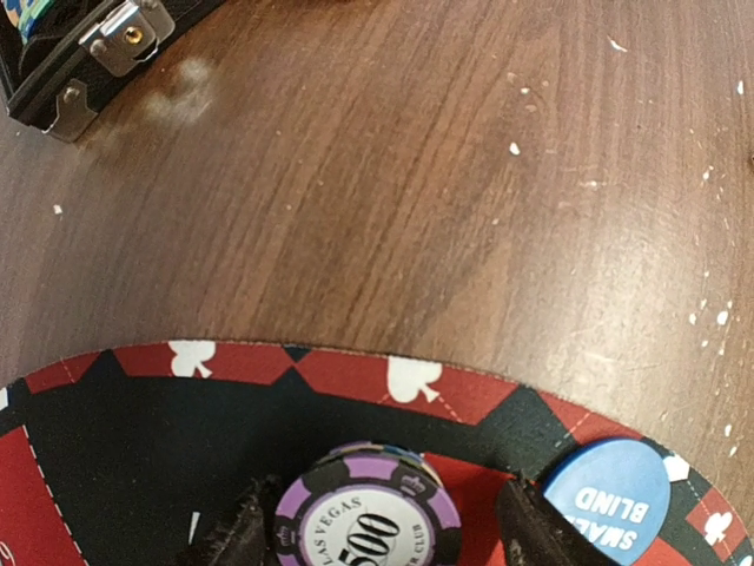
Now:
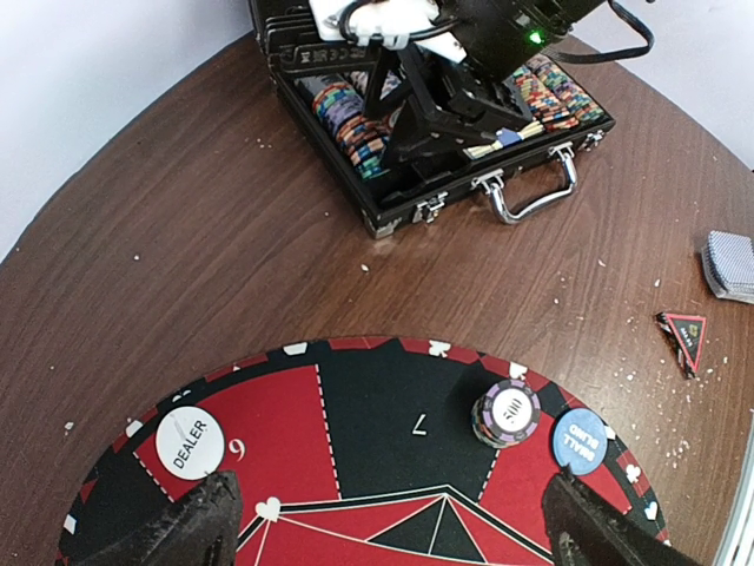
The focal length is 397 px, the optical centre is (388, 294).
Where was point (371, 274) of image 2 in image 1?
[67, 216]
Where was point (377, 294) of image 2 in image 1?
[76, 256]
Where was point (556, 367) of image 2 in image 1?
[535, 337]
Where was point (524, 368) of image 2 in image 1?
[434, 366]
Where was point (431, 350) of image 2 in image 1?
[177, 366]
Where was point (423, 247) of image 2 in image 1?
[154, 115]
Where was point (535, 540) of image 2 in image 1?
out of view
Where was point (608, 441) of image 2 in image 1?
[672, 488]
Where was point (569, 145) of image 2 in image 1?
out of view
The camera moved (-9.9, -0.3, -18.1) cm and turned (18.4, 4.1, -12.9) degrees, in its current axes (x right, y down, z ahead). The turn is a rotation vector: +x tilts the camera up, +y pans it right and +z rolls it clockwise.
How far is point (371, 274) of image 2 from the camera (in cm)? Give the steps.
In image 1: (67, 216)
Lens distortion: too large to triangulate
Estimated depth ≈ 28.3 cm
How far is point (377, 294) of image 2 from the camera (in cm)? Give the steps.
In image 1: (76, 256)
Lens distortion: too large to triangulate
Estimated depth ≈ 27.8 cm
